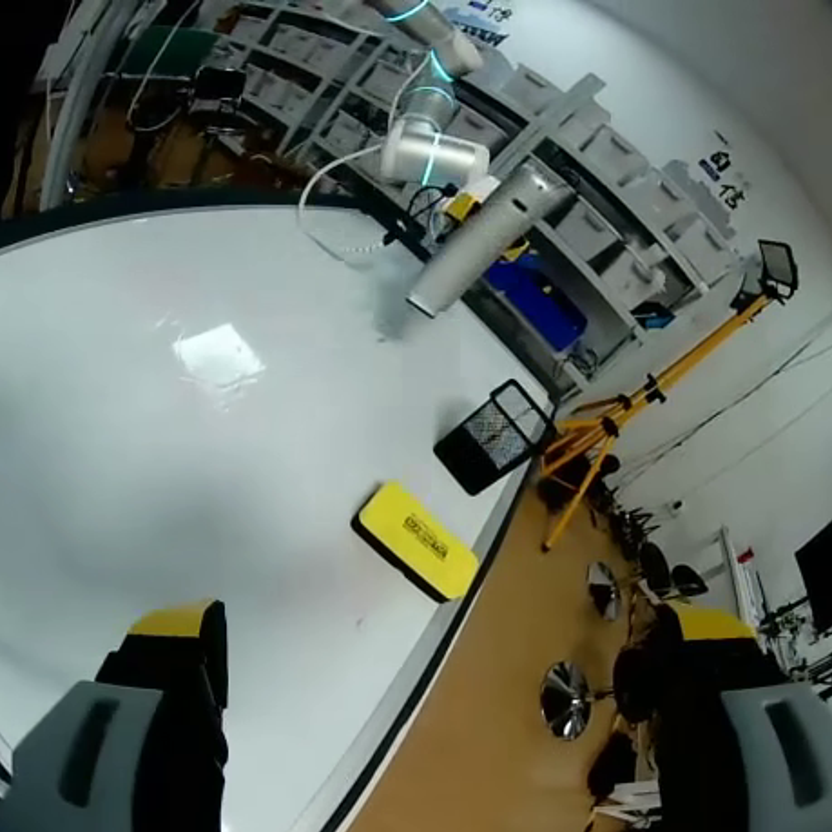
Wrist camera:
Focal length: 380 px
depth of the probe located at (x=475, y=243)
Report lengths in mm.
319 millimeters
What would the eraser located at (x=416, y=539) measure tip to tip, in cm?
11.3 centimeters
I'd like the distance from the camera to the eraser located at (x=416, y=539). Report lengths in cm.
30.1 centimeters
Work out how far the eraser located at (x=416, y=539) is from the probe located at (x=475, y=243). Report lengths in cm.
26.8 centimeters
